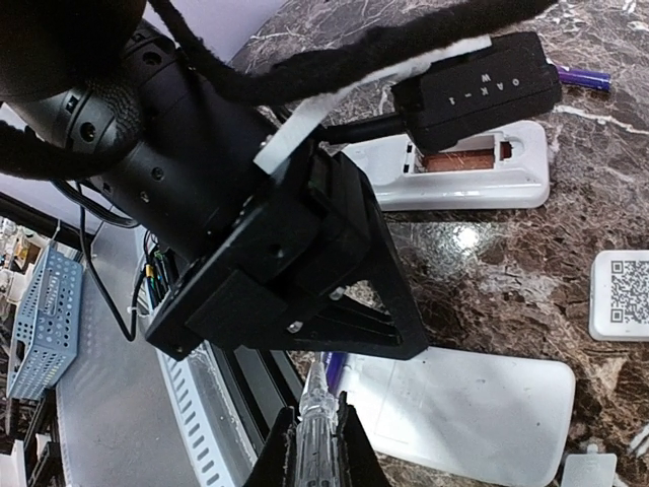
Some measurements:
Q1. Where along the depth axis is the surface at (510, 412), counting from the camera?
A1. roughly 11.3 centimetres

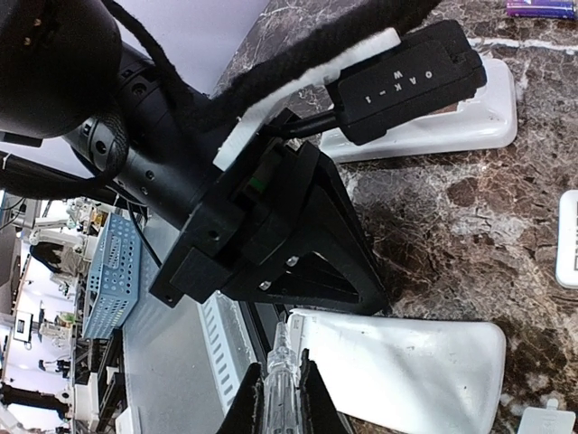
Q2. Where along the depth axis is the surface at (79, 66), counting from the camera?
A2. roughly 6.8 centimetres

